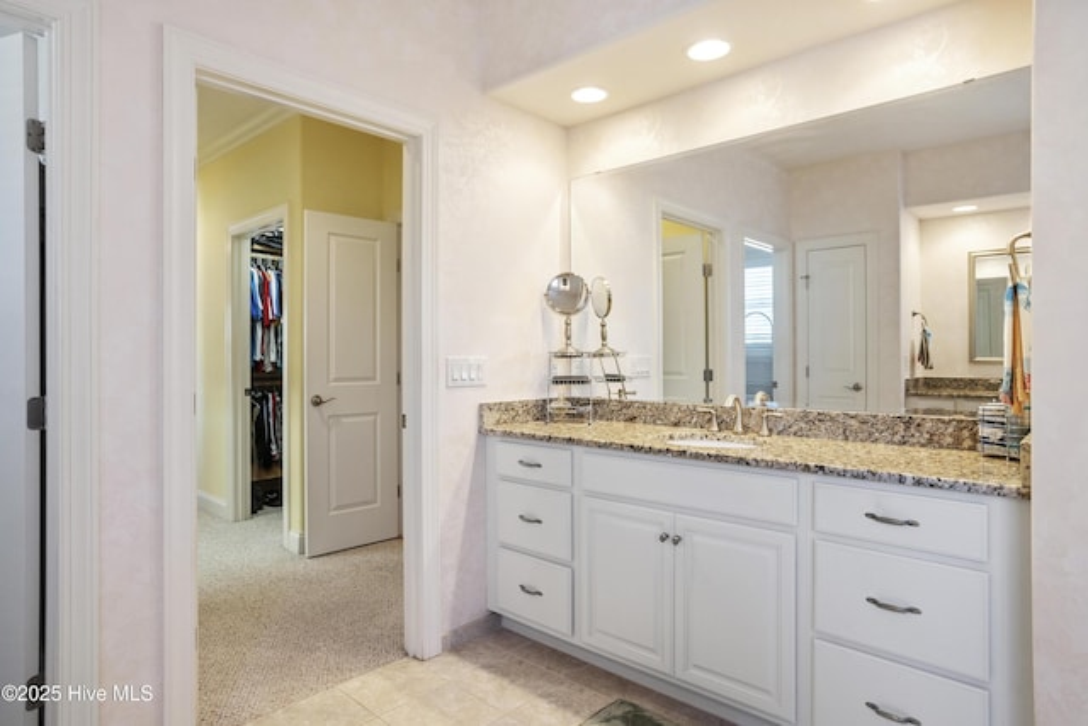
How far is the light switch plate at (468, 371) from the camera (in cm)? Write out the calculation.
Edge pixels: (446, 371), (486, 371)
Physical span ≈ 16.5 cm
Span in the image = 486 − 446 = 40 px
Focal length ≈ 630 px
Distance = focal length × physical span ÷ span in the image = 630 × 16.5 ÷ 40 = 259.9 cm
